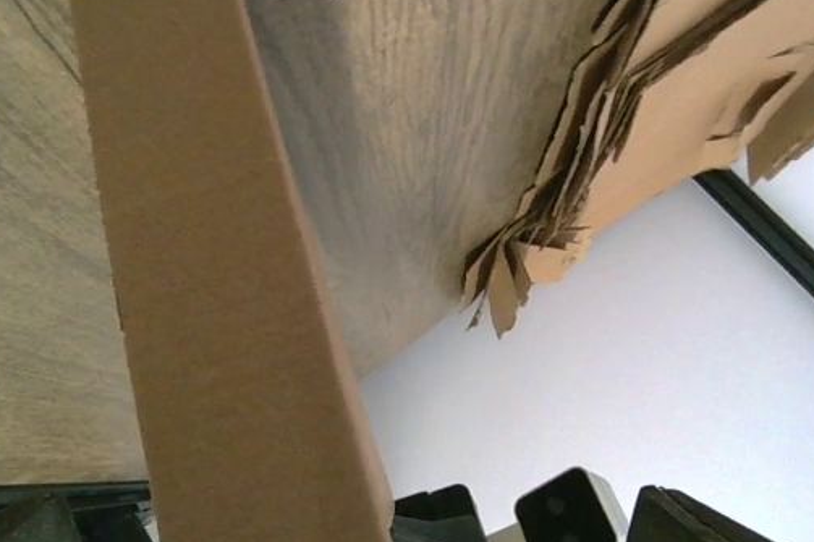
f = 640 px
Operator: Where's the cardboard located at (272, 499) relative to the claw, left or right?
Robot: Left
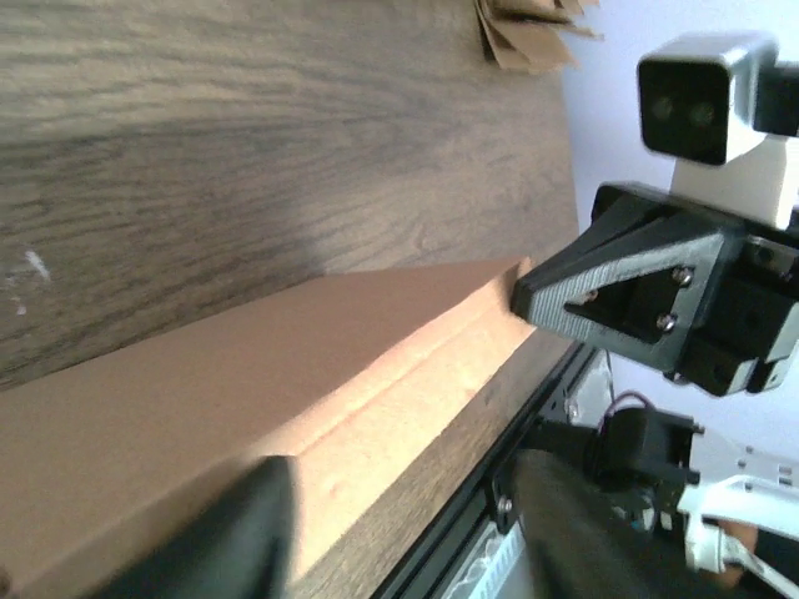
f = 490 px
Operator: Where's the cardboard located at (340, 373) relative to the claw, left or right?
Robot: Left
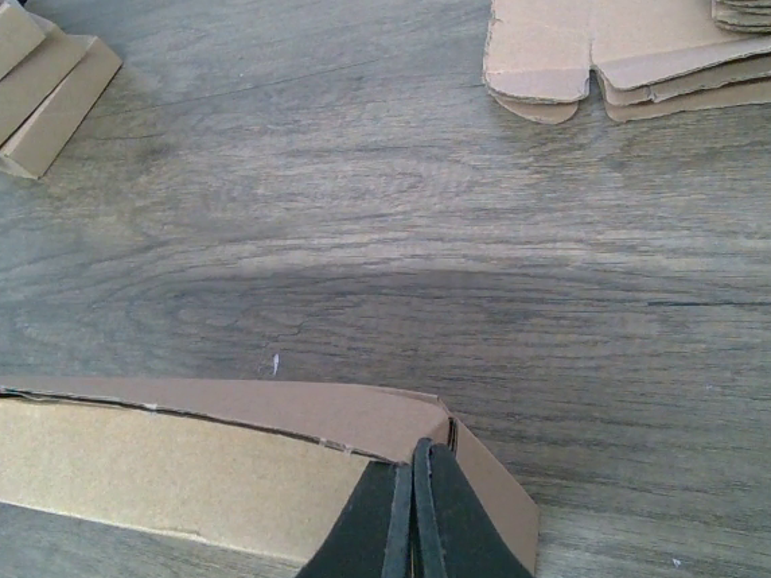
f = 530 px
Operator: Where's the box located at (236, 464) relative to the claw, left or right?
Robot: Left
